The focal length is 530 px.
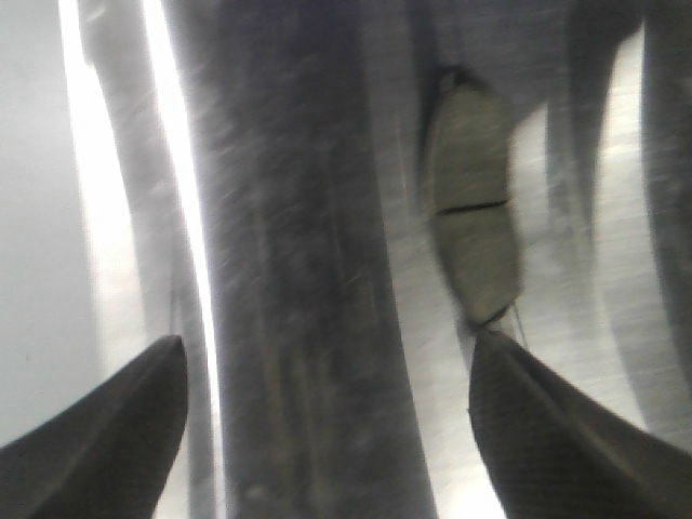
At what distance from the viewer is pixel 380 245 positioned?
0.240 meters

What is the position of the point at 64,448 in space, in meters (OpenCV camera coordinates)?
(-0.037, 0.029, 0.074)

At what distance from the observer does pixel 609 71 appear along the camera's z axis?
248 millimetres

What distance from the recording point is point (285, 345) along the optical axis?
0.238 metres

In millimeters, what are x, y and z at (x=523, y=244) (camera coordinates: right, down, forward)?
(86, 4, 244)

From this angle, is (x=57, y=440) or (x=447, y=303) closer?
(x=57, y=440)

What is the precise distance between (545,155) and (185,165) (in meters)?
0.163

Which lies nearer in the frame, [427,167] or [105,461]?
[105,461]

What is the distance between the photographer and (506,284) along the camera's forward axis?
9.45 inches

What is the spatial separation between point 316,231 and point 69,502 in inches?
7.05

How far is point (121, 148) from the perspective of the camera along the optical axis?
238 millimetres

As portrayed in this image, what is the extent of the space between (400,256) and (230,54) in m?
0.119

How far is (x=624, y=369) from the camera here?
245 mm

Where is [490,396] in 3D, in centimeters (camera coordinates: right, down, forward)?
(3.2, 3.3, 11.1)

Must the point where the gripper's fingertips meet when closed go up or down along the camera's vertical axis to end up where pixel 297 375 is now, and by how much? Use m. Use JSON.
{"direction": "down", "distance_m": 0.032}

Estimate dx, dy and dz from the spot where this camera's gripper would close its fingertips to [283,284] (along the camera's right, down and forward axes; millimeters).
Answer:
(-23, -8, 118)

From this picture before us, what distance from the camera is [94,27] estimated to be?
9.49 inches

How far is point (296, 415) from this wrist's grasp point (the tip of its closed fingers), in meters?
0.129

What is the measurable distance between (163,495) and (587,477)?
0.207 meters

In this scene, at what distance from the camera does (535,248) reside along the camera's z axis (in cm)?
24.4

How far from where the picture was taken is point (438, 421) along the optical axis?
239 mm

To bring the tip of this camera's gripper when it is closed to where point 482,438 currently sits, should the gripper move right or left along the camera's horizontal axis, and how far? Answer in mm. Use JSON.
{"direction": "right", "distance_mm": 32}

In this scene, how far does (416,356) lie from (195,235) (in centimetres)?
11.3

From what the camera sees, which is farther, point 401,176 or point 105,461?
point 401,176

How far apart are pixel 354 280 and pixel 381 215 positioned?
32 millimetres
